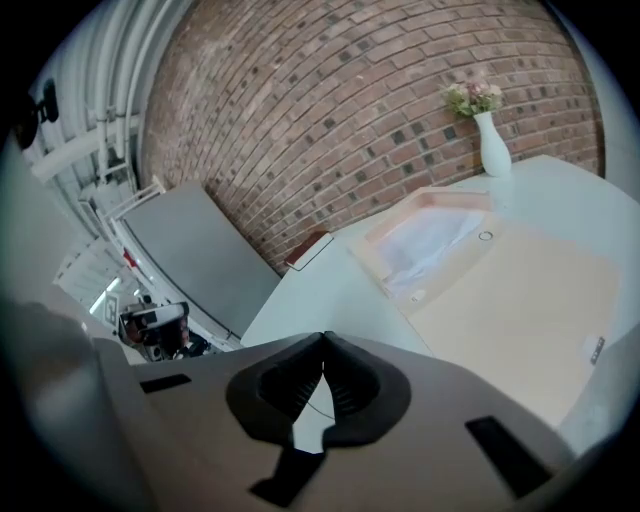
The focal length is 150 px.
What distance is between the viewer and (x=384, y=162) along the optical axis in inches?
20.85

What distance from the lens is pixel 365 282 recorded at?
1.252ft

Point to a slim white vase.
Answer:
[494, 145]

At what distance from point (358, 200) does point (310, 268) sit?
383 millimetres

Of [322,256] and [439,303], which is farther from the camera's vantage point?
[322,256]

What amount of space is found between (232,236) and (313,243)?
62.4 centimetres

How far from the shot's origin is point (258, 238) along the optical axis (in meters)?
1.066

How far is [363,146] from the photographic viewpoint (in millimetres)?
515

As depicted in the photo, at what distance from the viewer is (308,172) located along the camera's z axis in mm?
654

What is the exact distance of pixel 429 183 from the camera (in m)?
0.515

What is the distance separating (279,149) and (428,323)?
83.9 cm

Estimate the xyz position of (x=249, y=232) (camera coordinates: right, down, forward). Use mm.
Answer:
(-559, -195, 1055)

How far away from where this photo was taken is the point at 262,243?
1.085 meters

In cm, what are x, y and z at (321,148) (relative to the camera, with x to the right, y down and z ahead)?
(-1.1, -47.4, 56.6)

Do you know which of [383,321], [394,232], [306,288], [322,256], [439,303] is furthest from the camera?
[322,256]

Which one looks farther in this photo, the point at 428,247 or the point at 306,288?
the point at 306,288

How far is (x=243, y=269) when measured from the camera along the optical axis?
0.944m

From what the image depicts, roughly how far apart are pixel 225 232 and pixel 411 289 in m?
1.071
